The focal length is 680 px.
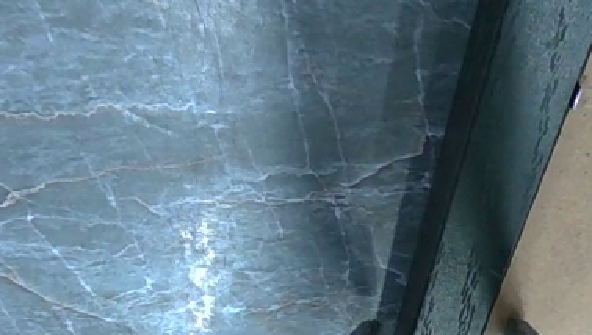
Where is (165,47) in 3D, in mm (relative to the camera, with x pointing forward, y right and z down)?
(119, -20, -19)

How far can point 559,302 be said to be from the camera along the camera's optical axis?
5.43 inches

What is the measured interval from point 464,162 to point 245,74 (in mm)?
40

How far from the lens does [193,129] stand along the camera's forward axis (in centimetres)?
12.8

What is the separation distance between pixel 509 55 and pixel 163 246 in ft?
0.258

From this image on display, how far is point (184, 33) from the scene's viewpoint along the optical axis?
0.384ft

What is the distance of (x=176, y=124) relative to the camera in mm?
127

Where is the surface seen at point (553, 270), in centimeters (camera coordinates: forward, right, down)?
(13.3, 5.3, 2.1)

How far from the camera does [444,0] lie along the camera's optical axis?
0.110m

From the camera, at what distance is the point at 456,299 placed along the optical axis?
0.138 m

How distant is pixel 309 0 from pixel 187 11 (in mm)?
19

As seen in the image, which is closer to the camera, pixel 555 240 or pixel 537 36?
pixel 537 36

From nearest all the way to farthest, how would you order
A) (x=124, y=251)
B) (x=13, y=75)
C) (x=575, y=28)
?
(x=575, y=28) → (x=13, y=75) → (x=124, y=251)

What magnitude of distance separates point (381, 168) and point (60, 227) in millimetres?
63

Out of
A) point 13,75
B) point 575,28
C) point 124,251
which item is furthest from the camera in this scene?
point 124,251

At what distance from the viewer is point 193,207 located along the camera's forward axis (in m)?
0.138

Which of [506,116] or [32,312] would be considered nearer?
[506,116]

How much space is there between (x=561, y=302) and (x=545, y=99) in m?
0.052

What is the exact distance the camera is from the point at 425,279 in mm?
137

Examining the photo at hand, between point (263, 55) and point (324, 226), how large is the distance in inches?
1.50

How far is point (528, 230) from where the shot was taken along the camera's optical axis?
12.8cm

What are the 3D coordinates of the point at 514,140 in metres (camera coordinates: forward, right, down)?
(0.116, 0.038, -0.005)
